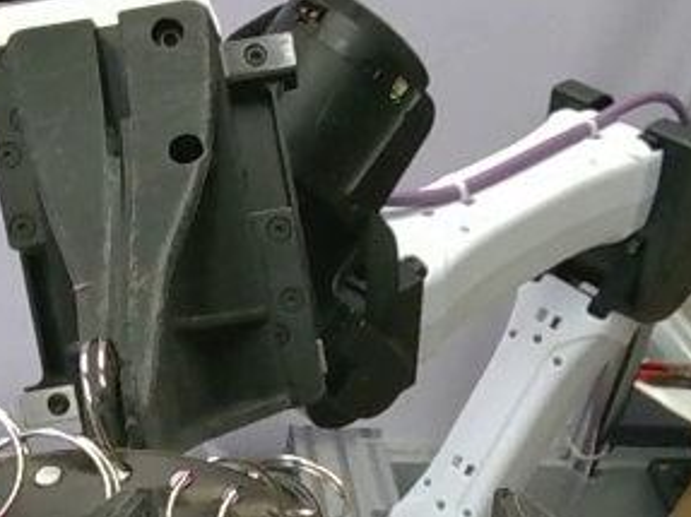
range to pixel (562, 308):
547 mm
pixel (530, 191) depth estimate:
438 mm
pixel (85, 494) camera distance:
148 mm
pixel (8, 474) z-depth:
147 mm
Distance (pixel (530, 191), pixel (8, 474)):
329 mm
